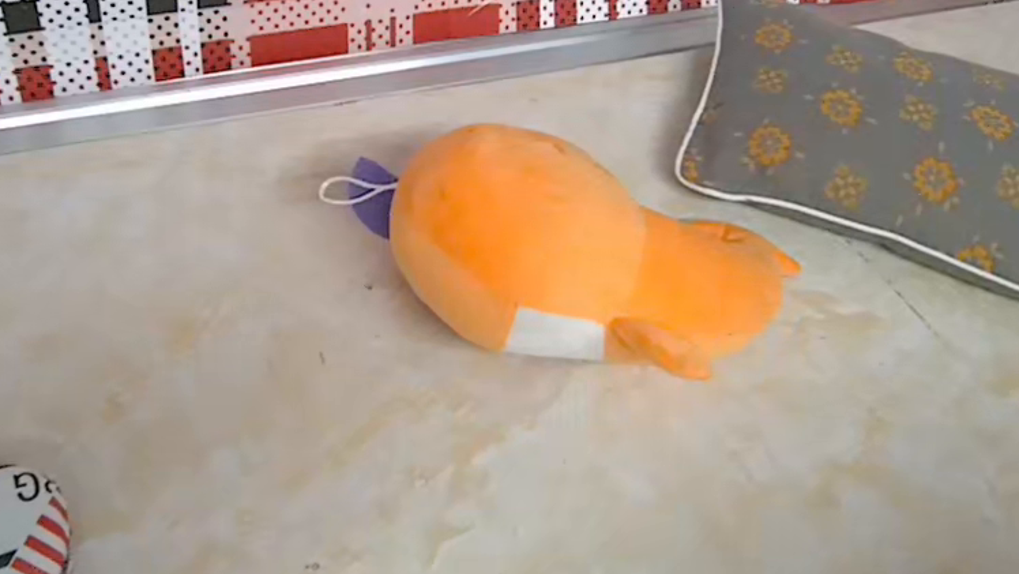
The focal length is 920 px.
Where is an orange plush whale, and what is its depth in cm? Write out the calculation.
Pixel: (529, 247)
Edges: (397, 183), (741, 350)
Span in the image = sqrt((741 - 397)^2 + (350 - 183)^2) = 382 px
Actual span: about 18.2 cm
Depth = focal length * actual span / span in the image = 920 * 18.2 / 382 = 43.8 cm
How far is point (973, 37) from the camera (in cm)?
71.5
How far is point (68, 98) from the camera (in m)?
0.55
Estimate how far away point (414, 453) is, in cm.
41.7
